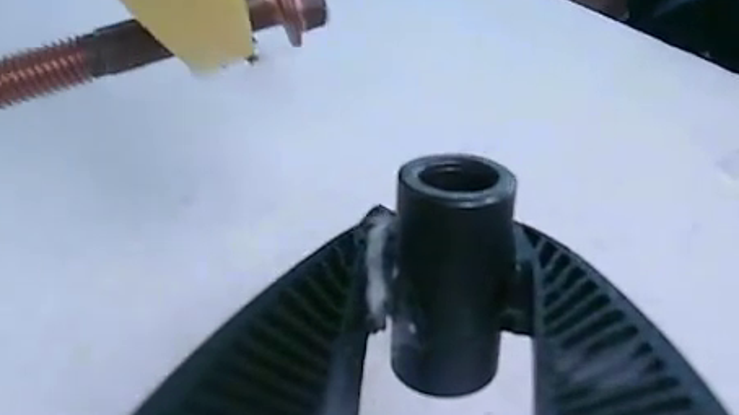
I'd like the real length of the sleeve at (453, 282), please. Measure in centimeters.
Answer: Roughly 4.2 cm.
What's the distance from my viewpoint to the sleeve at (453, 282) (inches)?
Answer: Roughly 4.8 in.
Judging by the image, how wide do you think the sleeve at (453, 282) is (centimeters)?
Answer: Roughly 2.2 cm.
